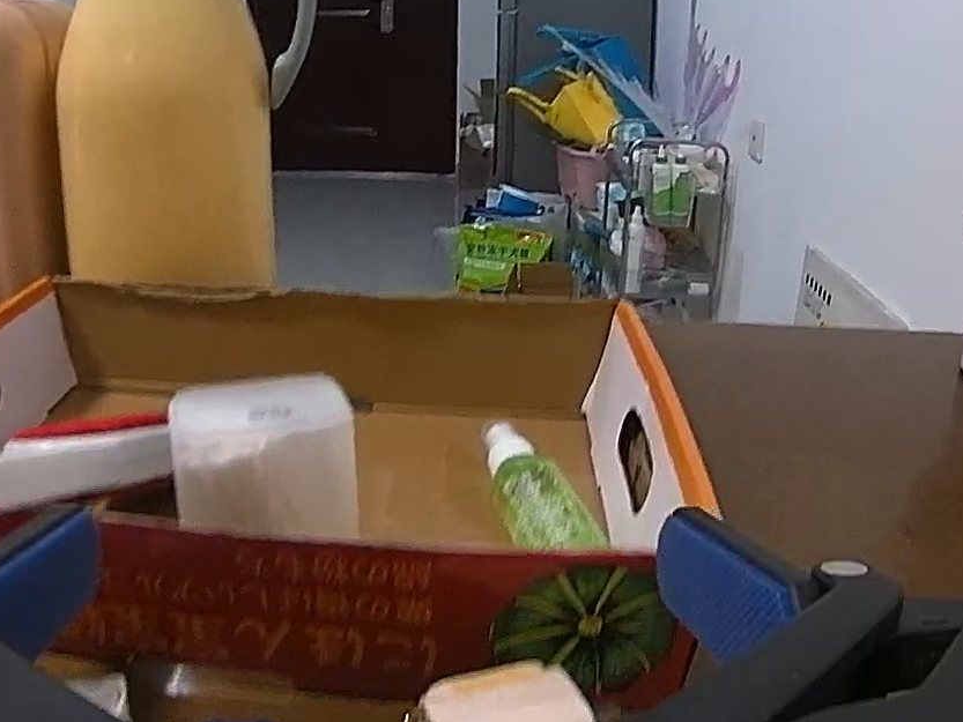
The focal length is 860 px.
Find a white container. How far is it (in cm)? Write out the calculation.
Position in the image: (260, 448)
Endpoints: (174, 468), (354, 455)
Span in pixels = sqrt((354 - 174)**2 + (468 - 455)**2) = 180 px
Real span ~ 6.2 cm
Depth = focal length * real span / span in pixels = 860 * 6.2 / 180 = 29.6 cm
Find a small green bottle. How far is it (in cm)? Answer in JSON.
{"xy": [542, 512], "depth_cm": 32.8}
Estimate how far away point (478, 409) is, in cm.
47.2
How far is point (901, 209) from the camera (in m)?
1.08
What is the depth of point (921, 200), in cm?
101.7
